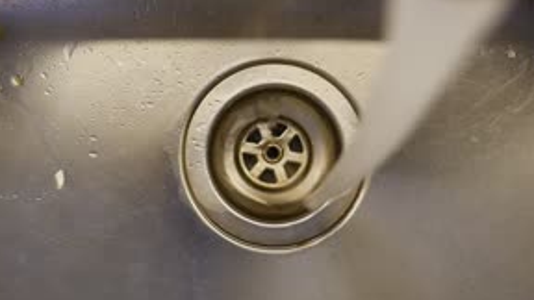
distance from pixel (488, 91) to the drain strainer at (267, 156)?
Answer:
Going straight from pixel (488, 91) to the drain strainer at (267, 156) covers 0.101 m.
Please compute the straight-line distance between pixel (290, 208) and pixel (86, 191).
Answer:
From pixel (290, 208) to pixel (86, 191) it is 0.089 m.
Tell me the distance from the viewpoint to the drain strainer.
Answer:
The camera sees the drain strainer at a depth of 0.552 m.
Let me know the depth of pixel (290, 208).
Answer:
As far as I can tell, pixel (290, 208) is 0.542 m from the camera.
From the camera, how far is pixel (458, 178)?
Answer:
The range from the camera to pixel (458, 178) is 0.533 m.
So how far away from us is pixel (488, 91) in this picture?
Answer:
In this image, the depth of pixel (488, 91) is roughly 0.541 m.
